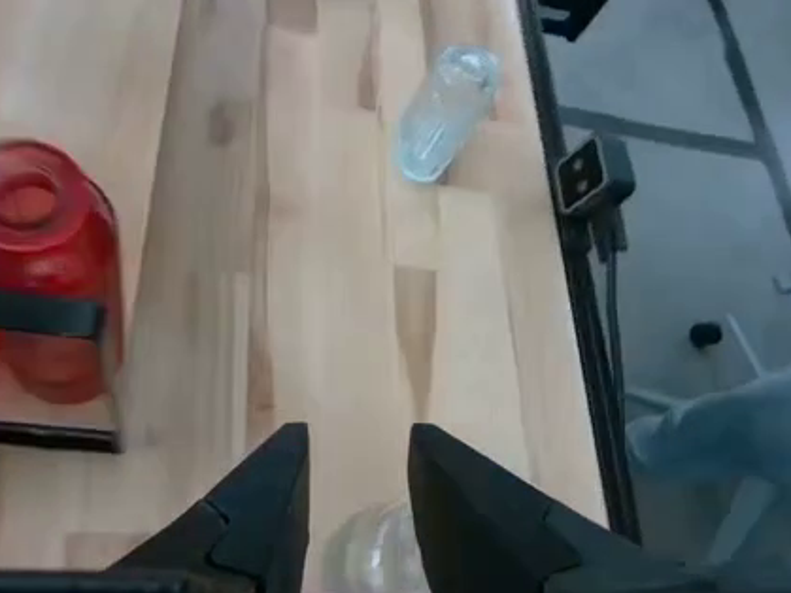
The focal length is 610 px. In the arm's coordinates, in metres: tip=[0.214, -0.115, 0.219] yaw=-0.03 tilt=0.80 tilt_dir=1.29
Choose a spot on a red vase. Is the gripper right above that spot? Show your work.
Red vase: at (33, 227)
Spot straight below the gripper: (222, 560)
Gap right in the image: about -0.077 m
Gap up in the image: about 0.074 m
Image right, in the arm's axes = (cos(yaw), sin(yaw)) = (cos(-0.03), sin(-0.03)) = (1.000, -0.030)
Image up, in the arm's axes = (-sin(yaw), cos(yaw)) = (0.030, 1.000)
Move = gap right * image right + gap up * image up = -0.077 * (1.000, -0.030) + 0.074 * (0.030, 1.000) = (-0.075, 0.076) m
Target = tip + move = (0.214, -0.115) + (-0.075, 0.076) = (0.139, -0.039) m
Length of the move = sqrt((-0.075)^2 + 0.076^2) = 0.107 m
Lined up (within 0.02 m)? 0.107 >= 0.02, so no
